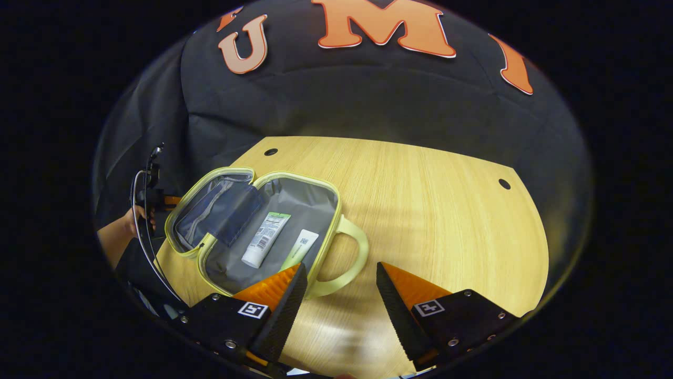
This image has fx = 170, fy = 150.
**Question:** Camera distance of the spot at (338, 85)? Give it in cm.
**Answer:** About 40.4 centimeters

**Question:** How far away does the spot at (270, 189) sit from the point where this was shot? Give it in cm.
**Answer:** About 38.7 centimeters

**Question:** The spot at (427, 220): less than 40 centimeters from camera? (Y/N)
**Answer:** Y

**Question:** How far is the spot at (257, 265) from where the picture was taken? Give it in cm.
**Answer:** About 26.1 centimeters

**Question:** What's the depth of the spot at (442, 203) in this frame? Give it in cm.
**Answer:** About 35.5 centimeters

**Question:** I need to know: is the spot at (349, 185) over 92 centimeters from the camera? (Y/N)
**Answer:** N

